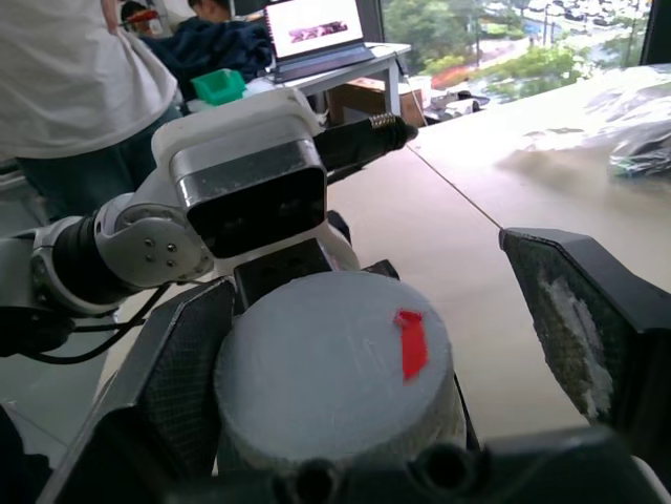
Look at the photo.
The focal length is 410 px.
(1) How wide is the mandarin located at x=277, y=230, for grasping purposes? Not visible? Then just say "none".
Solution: none
(2) For my lab report, what is the width of the round grey screw lid located at x=336, y=363? Not visible? Then just say "none".
Solution: approx. 4.6 cm
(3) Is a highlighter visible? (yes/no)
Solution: no
